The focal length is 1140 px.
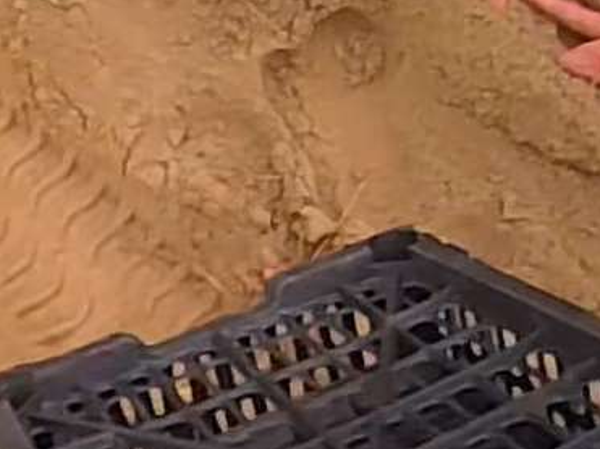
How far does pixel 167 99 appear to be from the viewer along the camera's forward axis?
1.245 metres

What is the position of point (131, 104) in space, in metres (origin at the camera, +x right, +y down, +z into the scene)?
(-0.186, -0.133, 1.247)

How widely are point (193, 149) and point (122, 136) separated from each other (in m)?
0.081

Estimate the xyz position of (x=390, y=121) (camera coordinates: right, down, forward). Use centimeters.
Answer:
(10.3, -11.7, 129.3)

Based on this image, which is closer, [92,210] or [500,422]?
[500,422]

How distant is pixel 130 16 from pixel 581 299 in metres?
0.612

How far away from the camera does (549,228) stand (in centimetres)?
124.6

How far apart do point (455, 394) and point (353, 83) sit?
0.729 meters

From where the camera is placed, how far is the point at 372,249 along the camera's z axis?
847 millimetres

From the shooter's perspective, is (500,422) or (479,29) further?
(479,29)

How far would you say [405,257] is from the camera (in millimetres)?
837

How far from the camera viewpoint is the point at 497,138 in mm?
1264

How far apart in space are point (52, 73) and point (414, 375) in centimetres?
68.9

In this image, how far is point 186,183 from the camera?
4.028ft

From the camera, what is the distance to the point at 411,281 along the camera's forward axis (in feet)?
2.703

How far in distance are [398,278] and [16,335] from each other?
53.0cm

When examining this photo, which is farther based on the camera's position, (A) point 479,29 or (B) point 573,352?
(A) point 479,29

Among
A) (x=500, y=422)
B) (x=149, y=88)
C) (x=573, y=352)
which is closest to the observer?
(x=500, y=422)

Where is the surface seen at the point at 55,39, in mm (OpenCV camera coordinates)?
(-275, -208, 1260)

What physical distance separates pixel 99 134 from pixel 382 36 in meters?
0.350

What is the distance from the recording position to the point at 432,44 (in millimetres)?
1287

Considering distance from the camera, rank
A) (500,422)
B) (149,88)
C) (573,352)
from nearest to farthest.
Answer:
(500,422), (573,352), (149,88)

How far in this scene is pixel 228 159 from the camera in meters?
1.268
